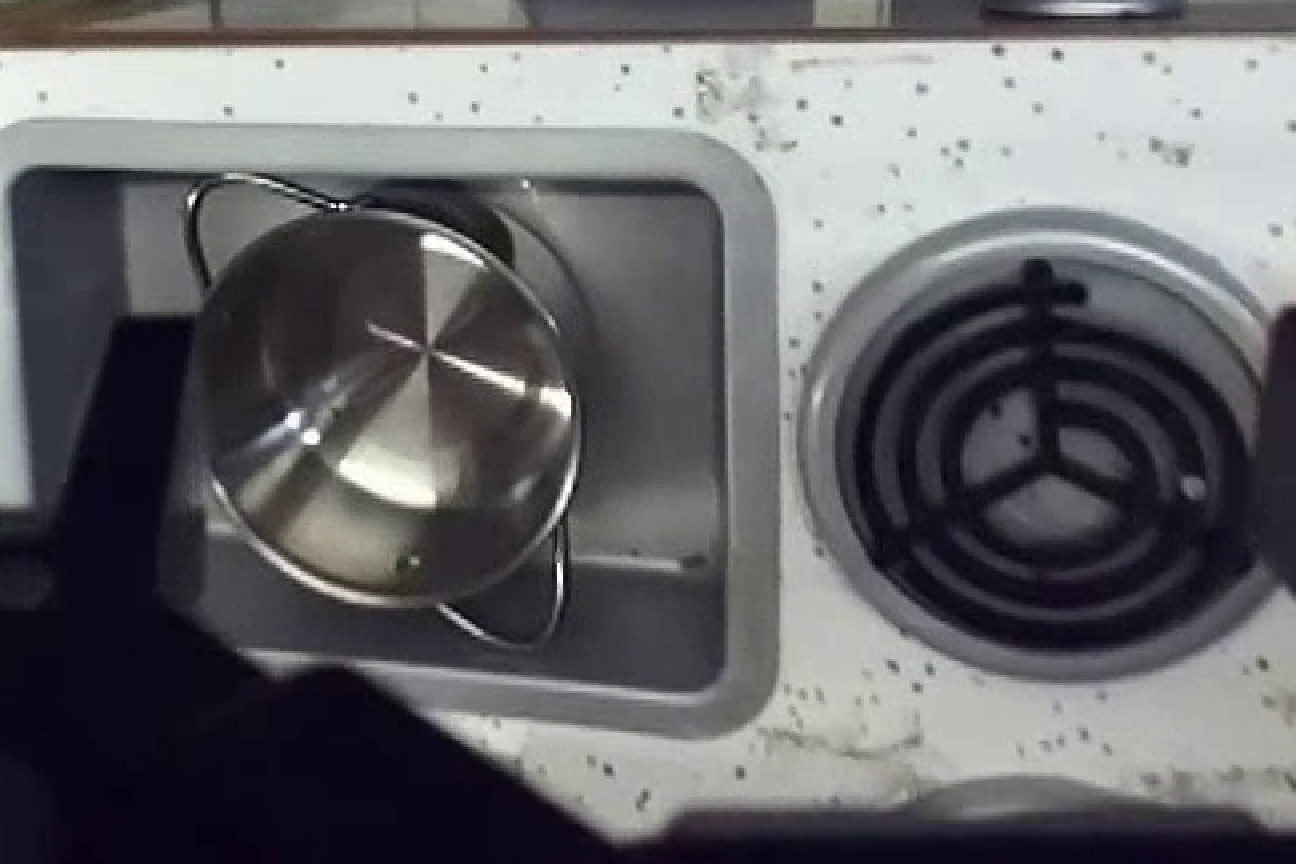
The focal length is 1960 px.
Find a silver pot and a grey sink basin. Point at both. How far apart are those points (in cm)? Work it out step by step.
Silver pot: at (377, 380), depth ≈ 64.9 cm
Grey sink basin: at (652, 212), depth ≈ 61.2 cm
Gap across the image ≈ 10.3 cm
Depth gap = 64.9 - 61.2 = 3.7 cm
Total distance = √(gap across the image² + depth gap²) = √(10.3² + 3.7²) = 10.9 cm
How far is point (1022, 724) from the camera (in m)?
0.574
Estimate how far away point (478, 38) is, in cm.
59.1
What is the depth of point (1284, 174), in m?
0.520
